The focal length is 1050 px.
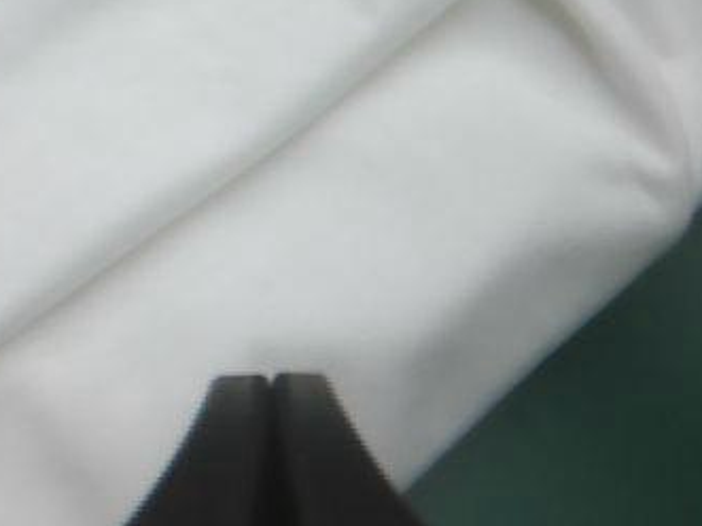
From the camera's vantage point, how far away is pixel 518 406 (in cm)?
26.5

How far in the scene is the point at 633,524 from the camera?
0.865 ft

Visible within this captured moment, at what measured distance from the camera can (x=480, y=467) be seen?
0.259 metres

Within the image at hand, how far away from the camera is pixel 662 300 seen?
0.916 ft

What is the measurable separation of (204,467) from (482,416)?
6.70 inches

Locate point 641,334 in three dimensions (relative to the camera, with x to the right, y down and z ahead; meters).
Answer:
(0.073, 0.017, 0.276)

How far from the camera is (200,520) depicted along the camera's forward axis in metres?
0.086

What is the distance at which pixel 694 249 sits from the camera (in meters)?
0.284

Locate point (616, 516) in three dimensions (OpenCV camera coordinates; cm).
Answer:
(6.2, 6.0, 26.3)

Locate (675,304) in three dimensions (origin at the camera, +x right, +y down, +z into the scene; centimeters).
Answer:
(8.3, 1.0, 28.0)

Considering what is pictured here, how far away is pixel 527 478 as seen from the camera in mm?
261

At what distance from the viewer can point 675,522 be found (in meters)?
0.266

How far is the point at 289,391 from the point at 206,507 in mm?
25

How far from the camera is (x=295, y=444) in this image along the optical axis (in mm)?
99
